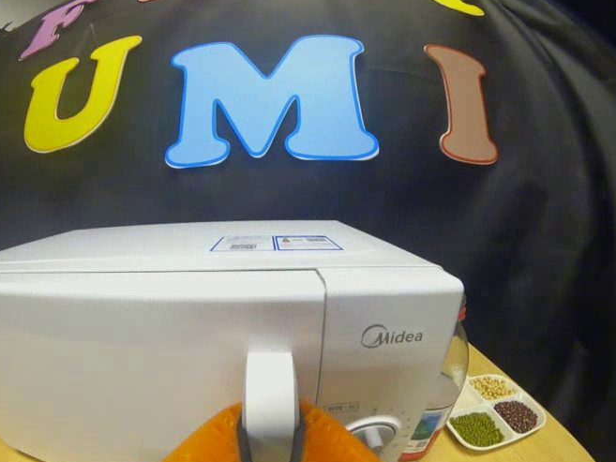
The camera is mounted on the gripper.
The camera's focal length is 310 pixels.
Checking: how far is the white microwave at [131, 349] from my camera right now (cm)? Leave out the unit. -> 11.3
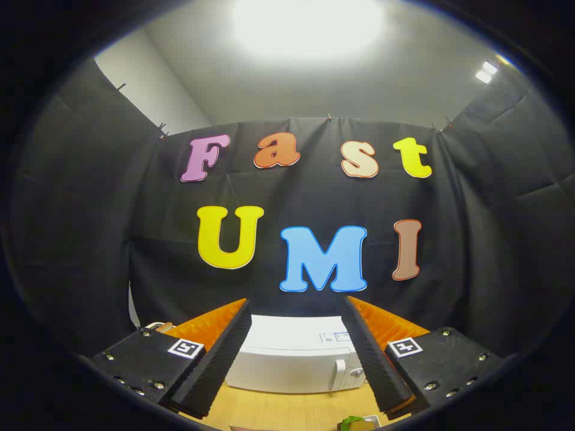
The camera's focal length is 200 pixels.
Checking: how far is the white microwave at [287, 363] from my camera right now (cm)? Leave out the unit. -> 32.4
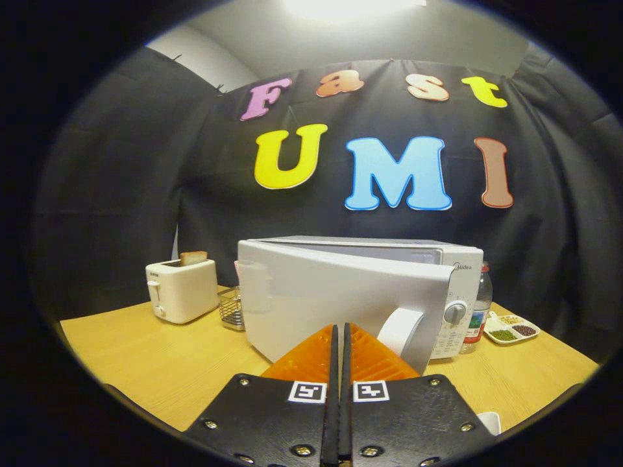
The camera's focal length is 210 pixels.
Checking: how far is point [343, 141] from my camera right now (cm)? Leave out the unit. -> 69.6
